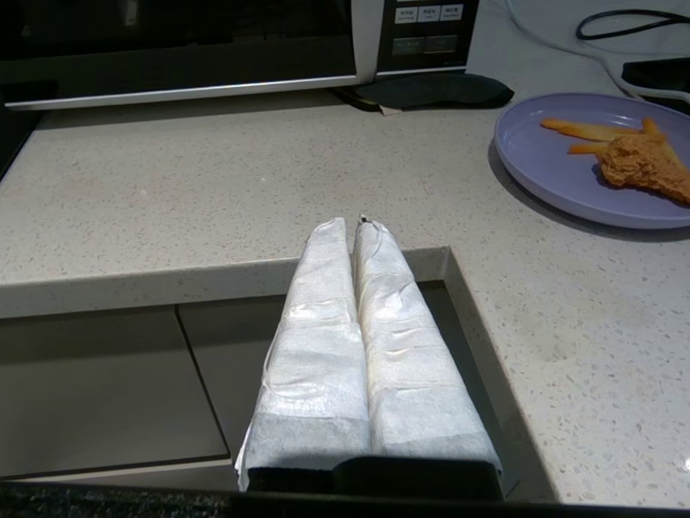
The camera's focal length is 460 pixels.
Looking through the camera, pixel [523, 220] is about 15.2 in away.
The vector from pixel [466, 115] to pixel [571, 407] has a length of 13.0 in.
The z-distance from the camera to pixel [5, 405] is 16.2 in.
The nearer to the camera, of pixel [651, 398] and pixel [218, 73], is pixel [651, 398].
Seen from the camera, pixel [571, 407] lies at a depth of 10.8 in.
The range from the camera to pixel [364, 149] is 17.9 in.
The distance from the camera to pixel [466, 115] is 19.9 in.
